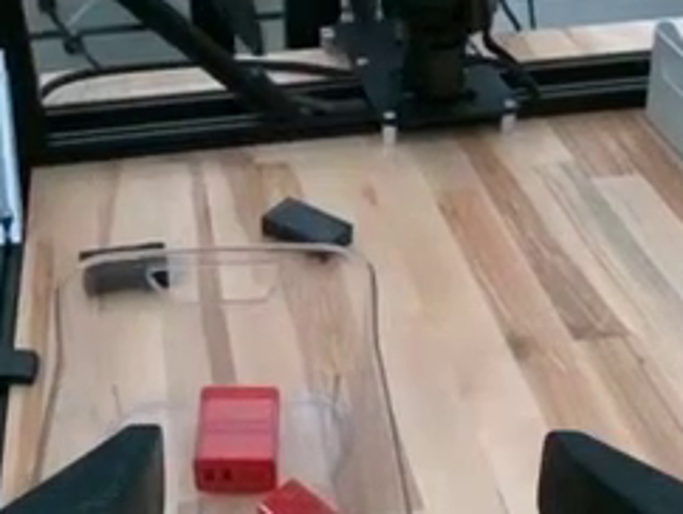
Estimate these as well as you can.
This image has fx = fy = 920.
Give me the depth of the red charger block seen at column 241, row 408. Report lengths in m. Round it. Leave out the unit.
0.52
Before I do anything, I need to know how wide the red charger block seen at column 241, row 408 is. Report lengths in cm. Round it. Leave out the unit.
4
